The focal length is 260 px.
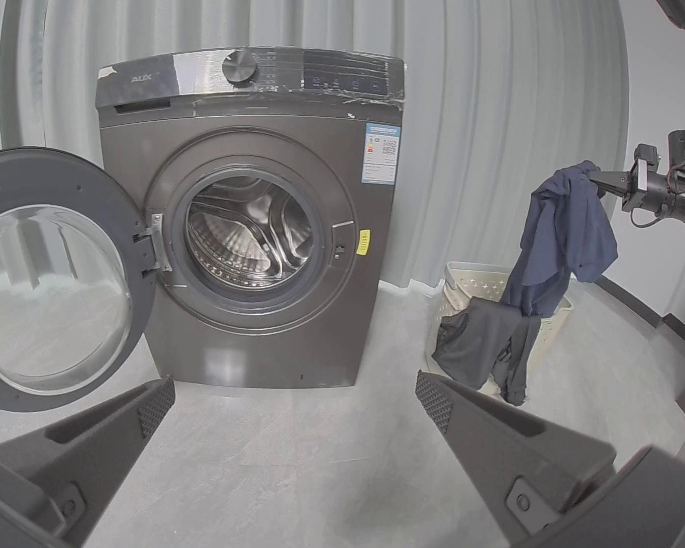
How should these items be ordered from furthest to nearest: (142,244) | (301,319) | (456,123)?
1. (456,123)
2. (301,319)
3. (142,244)

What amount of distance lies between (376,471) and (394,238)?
37.42 inches

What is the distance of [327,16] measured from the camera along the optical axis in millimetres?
669

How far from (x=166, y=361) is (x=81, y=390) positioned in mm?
319

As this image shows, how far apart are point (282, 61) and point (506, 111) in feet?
3.850

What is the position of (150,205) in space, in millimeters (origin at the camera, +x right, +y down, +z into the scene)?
(-380, -134, 412)

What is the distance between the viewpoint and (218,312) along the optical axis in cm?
55.3

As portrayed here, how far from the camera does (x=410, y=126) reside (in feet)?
3.263

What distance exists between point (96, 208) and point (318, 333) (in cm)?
53.9

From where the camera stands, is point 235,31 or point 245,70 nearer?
point 245,70

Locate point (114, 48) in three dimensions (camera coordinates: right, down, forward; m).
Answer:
(-0.830, -0.865, 0.506)

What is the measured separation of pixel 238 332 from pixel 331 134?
0.488 meters

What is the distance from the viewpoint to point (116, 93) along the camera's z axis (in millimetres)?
278

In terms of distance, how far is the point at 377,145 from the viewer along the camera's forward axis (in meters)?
0.441

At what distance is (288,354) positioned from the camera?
2.126ft

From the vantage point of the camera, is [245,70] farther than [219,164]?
No

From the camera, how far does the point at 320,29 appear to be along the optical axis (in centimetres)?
70.3

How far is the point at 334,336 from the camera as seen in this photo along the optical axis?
25.35 inches

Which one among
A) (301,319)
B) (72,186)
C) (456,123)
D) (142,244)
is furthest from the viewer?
(456,123)

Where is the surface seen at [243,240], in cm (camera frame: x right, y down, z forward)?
(-29.3, -9.9, 72.4)

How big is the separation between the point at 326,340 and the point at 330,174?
40.0 centimetres

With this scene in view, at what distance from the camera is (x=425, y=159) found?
103.8 cm

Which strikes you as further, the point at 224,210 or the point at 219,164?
the point at 224,210
